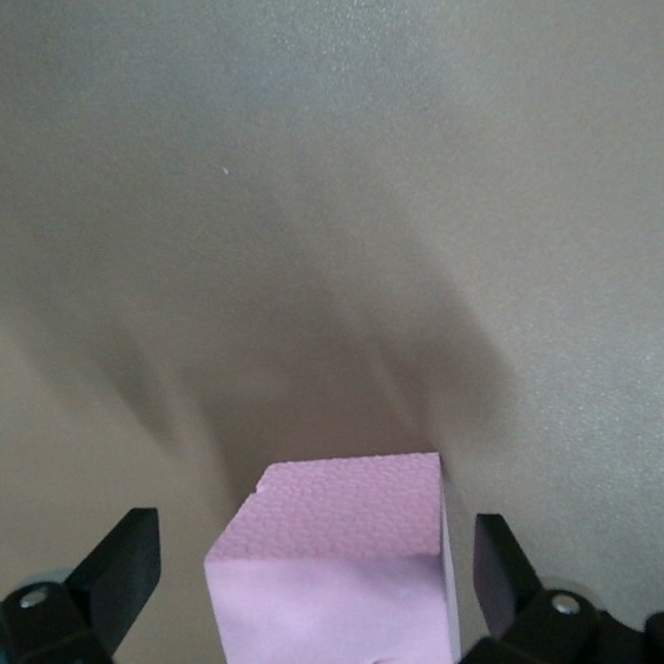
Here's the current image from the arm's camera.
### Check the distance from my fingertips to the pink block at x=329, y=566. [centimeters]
The pink block at x=329, y=566 is 3.7 centimeters away.

